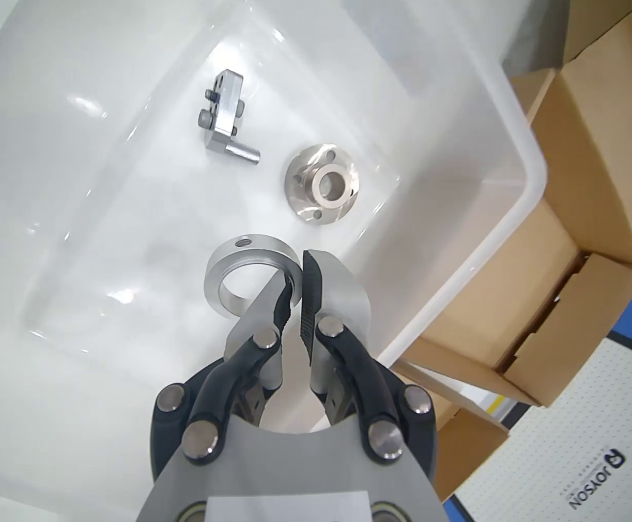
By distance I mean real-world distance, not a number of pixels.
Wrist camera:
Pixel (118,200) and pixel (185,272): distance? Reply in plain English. Somewhere around 6.6 centimetres.
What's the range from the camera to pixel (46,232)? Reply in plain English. Pixel (46,232) sits about 14.8 centimetres away.
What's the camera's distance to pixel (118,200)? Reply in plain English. The camera is 15.6 centimetres from pixel (118,200).
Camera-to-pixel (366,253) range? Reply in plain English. Roughly 20.2 centimetres.
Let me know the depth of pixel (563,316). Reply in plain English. The depth is 31.3 centimetres.
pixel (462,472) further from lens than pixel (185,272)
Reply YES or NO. YES
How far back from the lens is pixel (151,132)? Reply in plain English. Estimated at 15.0 centimetres.
